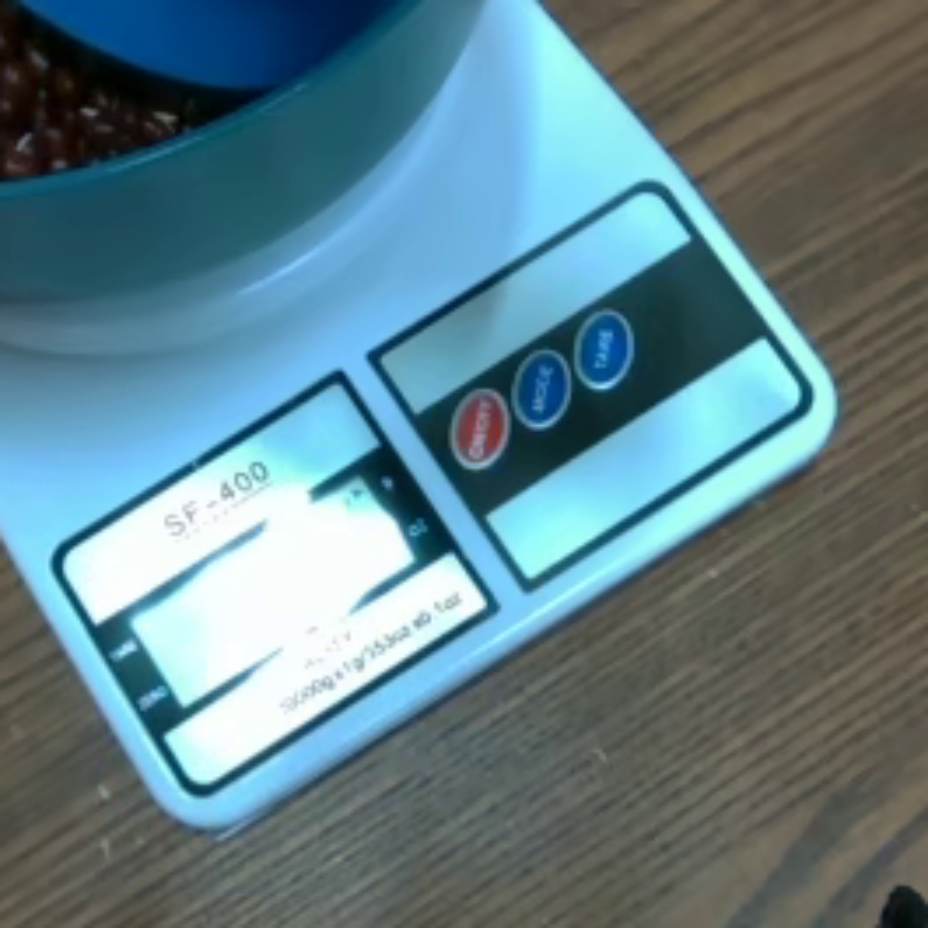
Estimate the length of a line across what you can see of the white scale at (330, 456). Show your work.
True size ≈ 15.1 cm
Edges: (11, 558), (673, 164)
Apparent size = √((673 - 11)² + (558 - 164)²) = 770 px
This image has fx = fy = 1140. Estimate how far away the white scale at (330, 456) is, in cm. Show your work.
Distance from the camera = focal length · true size / apparent size = 1140 · 15.1 / 770 = 22.4 cm
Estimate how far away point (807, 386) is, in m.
0.215
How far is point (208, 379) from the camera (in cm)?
22.3
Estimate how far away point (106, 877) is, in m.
0.222
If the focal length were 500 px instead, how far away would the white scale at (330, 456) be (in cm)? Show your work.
Distance from the camera = focal length · true size / apparent size = 500 · 15.1 / 770 = 9.8 cm
